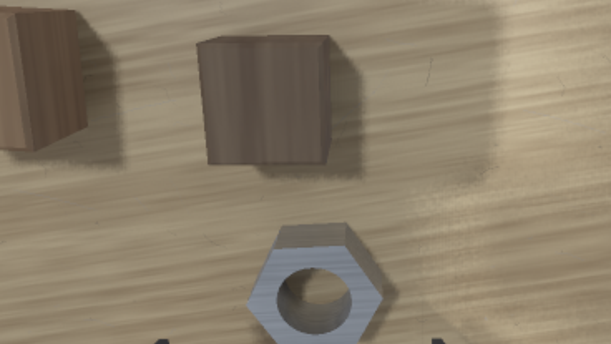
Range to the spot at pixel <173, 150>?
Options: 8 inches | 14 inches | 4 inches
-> 8 inches
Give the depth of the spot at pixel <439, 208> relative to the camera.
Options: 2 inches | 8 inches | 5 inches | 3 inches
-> 8 inches
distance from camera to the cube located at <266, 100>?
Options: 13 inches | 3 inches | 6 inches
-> 6 inches
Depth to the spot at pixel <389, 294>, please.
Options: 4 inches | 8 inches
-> 8 inches
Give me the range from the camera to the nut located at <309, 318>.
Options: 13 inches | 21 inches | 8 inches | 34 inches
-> 8 inches
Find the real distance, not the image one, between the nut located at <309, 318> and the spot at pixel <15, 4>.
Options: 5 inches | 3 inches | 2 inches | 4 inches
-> 5 inches
